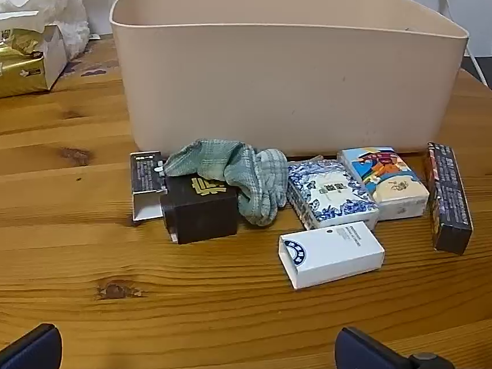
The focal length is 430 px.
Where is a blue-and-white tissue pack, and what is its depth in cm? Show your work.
Location: (325, 197)
Edges: (288, 194), (369, 194)
Size in the image = 369 - 288 = 81 px
True size ≈ 5.7 cm
Distance = focal length * true size / size in the image = 430 * 5.7 / 81 = 30.3 cm
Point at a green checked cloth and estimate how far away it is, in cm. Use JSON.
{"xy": [261, 174], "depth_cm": 26.3}
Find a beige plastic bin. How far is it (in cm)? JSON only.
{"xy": [296, 67], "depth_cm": 28.3}
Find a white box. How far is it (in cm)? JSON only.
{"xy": [325, 254], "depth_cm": 25.0}
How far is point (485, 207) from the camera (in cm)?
30.3
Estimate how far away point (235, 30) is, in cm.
26.2
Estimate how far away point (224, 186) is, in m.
0.272
